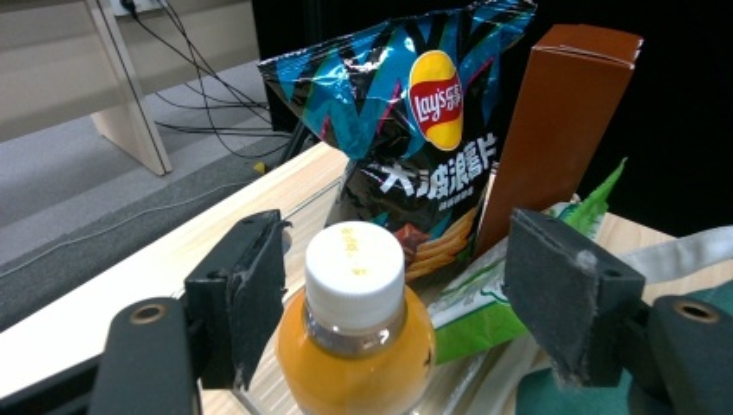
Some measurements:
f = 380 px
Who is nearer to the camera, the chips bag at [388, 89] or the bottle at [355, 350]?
The bottle
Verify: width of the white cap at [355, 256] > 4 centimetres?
No
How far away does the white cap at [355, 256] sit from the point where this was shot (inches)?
4.3 inches
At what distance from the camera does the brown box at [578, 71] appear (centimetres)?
19.0 centimetres
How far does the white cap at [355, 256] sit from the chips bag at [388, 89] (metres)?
0.115 metres
